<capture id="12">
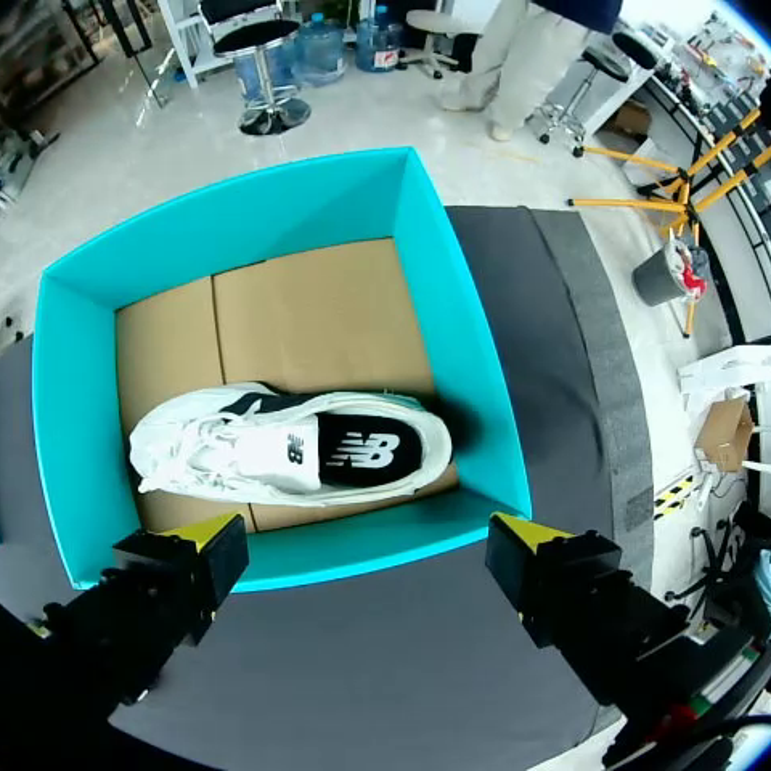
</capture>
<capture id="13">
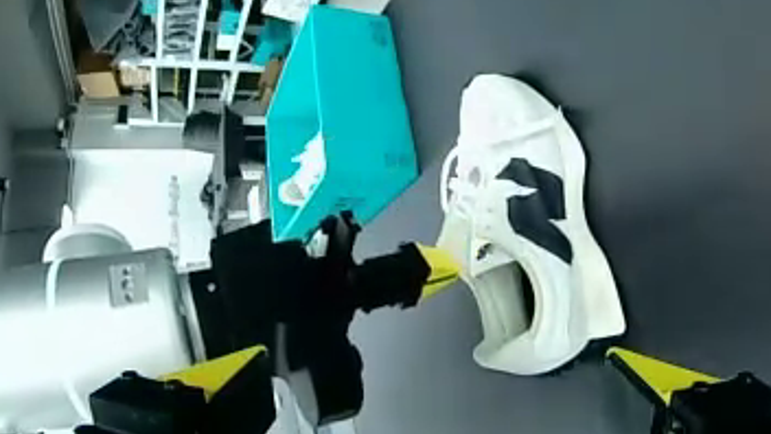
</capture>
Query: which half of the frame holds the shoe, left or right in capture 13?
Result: right
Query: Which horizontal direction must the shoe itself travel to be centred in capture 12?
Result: right
